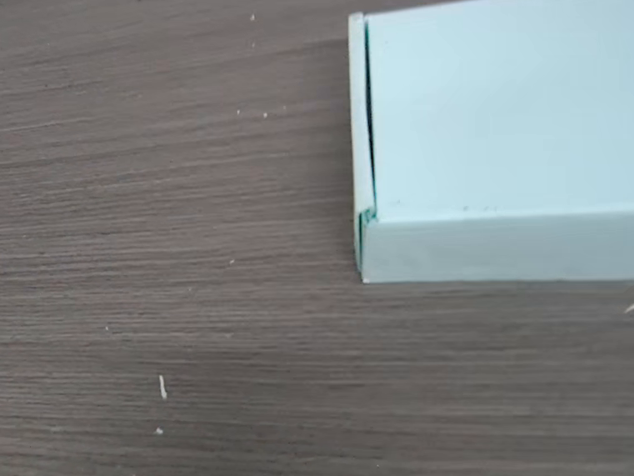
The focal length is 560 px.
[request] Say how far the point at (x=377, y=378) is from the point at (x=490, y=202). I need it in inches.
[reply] 2.8
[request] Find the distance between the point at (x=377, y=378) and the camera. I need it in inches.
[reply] 9.0
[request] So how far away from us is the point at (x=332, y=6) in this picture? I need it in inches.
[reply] 13.6
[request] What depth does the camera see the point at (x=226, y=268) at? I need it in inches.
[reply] 10.2
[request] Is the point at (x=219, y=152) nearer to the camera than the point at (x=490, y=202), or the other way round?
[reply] point at (x=490, y=202)
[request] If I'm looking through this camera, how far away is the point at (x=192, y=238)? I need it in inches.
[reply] 10.5
